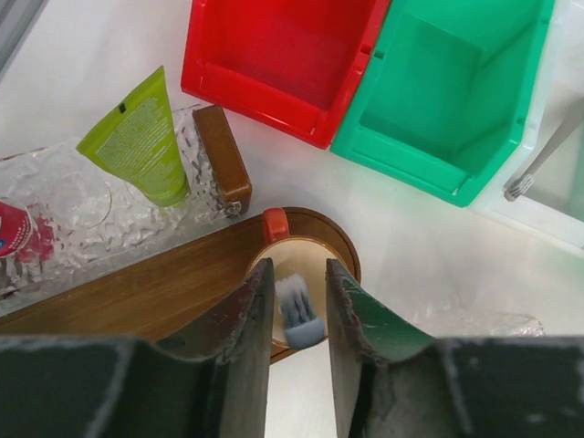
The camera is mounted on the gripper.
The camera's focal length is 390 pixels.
Prompt: Between the point at [557, 318] and the point at [204, 158], which is at greater depth? Answer in a sentence.
Response: Of the pair the point at [557, 318] and the point at [204, 158], the one farther out is the point at [557, 318].

Prompt: Between the point at [417, 304] and the point at [221, 185], which is at greater depth? Answer in a sentence.
Response: Of the pair the point at [417, 304] and the point at [221, 185], the one farther out is the point at [417, 304].

Prompt: how far is the point at [557, 318] from the point at [172, 76] in real life
Answer in a sentence.
Response: The 3D distance between the point at [172, 76] and the point at [557, 318] comes to 39.1 cm.

